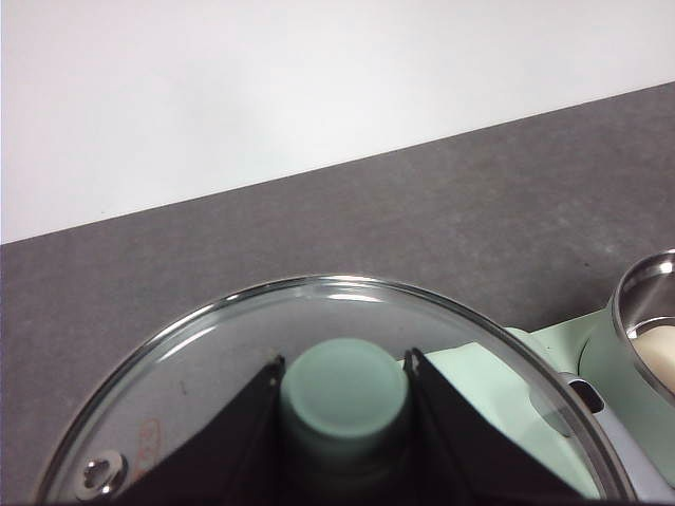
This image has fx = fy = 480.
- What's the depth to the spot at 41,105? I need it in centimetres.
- About 53.7 cm.
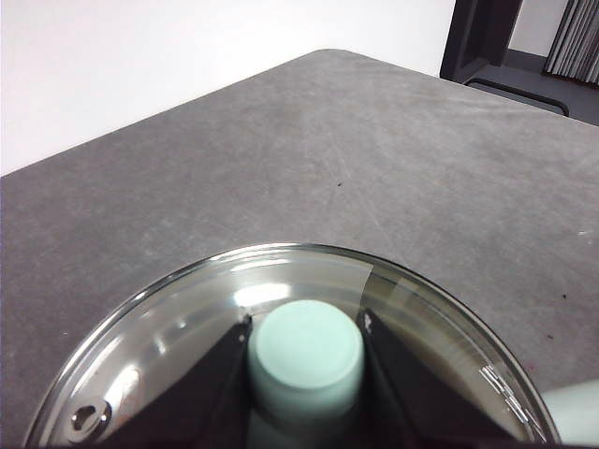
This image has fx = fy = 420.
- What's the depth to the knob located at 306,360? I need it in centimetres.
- About 10.1 cm.
